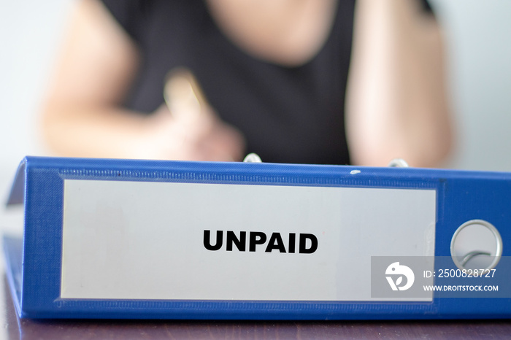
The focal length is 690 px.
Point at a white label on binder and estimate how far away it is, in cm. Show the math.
Position in the image: (236, 261)
Edge pixels: (63, 244), (431, 235)
Span in the image = √((431 − 63)² + (244 − 235)²) = 368 px
Physical span ≈ 17.8 cm
Depth = focal length × physical span ÷ span in the image = 690 × 17.8 ÷ 368 = 33.4 cm
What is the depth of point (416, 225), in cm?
34.3
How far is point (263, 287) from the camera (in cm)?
33.5
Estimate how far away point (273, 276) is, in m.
0.336
